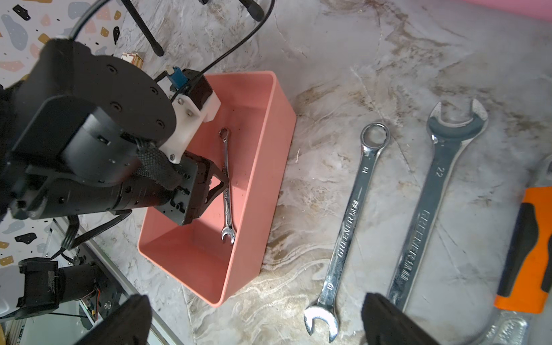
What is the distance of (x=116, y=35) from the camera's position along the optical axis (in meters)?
0.631

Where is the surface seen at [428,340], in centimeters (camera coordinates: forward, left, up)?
(7.1, -4.6, -4.7)

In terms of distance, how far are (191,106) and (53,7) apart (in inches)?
25.01

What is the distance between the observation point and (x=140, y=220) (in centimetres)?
42.4

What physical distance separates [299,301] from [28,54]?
78.3 cm

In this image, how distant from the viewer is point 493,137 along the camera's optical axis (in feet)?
0.711

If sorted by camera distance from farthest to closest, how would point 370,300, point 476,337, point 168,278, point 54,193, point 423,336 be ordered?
1. point 168,278
2. point 476,337
3. point 54,193
4. point 370,300
5. point 423,336

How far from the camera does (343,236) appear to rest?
0.252 m

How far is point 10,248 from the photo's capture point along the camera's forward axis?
554mm

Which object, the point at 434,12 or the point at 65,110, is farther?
the point at 434,12

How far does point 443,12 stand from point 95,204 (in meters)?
0.370

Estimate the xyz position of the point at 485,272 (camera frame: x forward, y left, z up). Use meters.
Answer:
(0.204, -0.176, -0.079)

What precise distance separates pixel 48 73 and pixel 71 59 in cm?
1.3

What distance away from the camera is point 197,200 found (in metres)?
0.231

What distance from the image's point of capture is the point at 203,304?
0.326m

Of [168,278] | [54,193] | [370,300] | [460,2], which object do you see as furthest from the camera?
[168,278]

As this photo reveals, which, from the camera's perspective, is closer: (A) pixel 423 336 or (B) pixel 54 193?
(A) pixel 423 336

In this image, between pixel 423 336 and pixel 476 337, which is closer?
pixel 423 336

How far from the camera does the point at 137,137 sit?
0.432 ft

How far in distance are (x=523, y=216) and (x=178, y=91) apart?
308 millimetres

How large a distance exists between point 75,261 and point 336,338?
0.588 meters

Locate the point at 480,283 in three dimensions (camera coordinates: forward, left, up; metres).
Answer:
(0.204, -0.172, -0.088)

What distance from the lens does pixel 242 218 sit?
0.712ft
